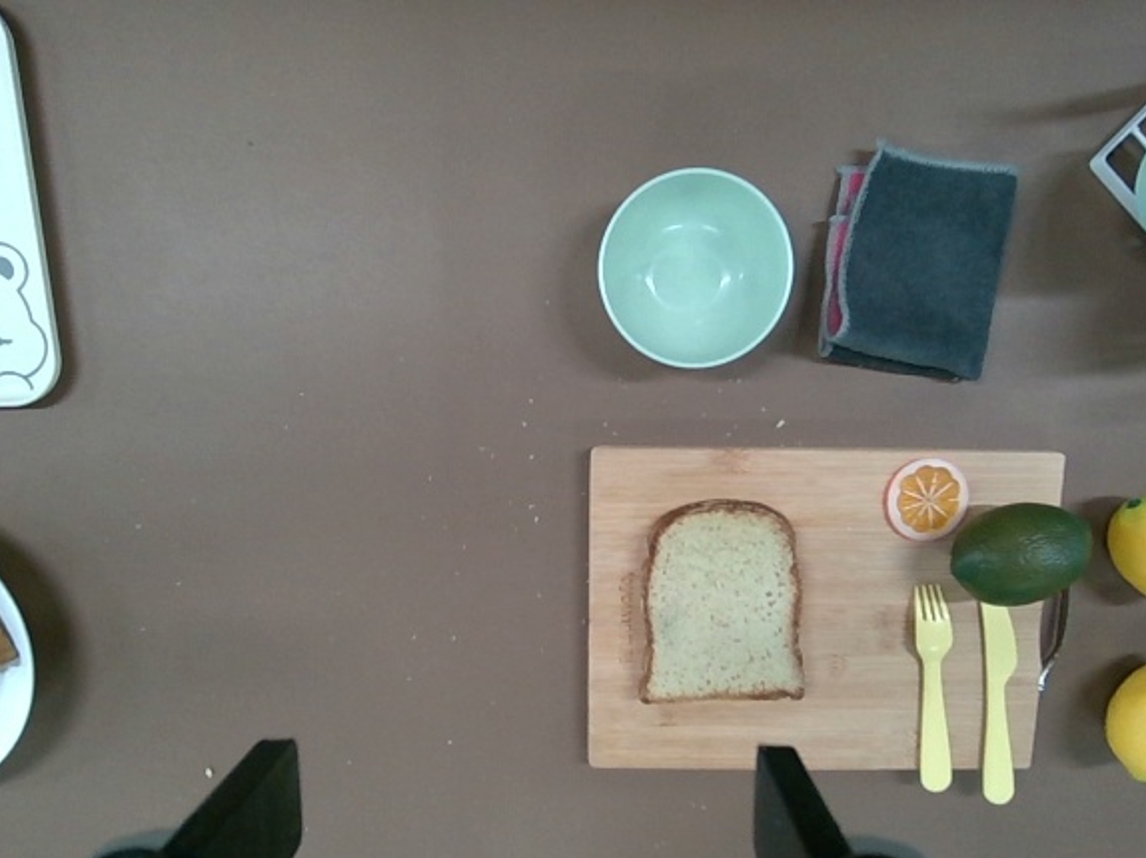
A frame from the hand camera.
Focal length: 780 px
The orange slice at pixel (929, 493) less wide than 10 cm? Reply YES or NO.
YES
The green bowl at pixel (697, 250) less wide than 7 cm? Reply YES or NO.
NO
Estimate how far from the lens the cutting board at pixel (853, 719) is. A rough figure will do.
56 cm
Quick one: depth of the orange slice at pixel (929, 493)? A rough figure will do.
53 cm
